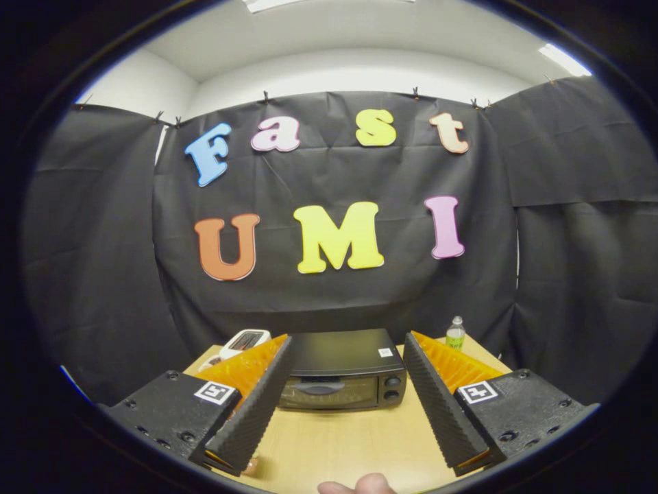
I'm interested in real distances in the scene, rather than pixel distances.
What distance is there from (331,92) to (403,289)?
119.2cm

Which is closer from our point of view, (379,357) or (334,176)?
(379,357)

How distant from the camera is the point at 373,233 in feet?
2.933

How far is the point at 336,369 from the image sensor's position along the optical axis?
0.430 meters

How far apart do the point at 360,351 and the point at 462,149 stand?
113.5 centimetres

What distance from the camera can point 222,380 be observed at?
7.7 cm

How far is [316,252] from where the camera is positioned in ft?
2.908

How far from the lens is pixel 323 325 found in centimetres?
86.2

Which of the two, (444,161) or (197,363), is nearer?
(197,363)

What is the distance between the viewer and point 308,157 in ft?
2.936

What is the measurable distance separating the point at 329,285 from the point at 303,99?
107.3 centimetres

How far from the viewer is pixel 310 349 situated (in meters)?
0.529

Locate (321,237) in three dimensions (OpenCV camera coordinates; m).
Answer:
(-0.032, -0.046, 0.889)

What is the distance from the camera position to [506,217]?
864 millimetres

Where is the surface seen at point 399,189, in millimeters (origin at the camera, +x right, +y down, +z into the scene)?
(306, -290, 902)

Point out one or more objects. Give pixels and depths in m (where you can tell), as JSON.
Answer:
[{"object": "white cap", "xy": [457, 320], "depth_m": 0.568}, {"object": "wooden table", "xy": [345, 440]}, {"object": "black toaster oven", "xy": [341, 374], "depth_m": 0.409}]

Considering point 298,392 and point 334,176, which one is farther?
point 334,176

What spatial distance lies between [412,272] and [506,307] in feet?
2.120
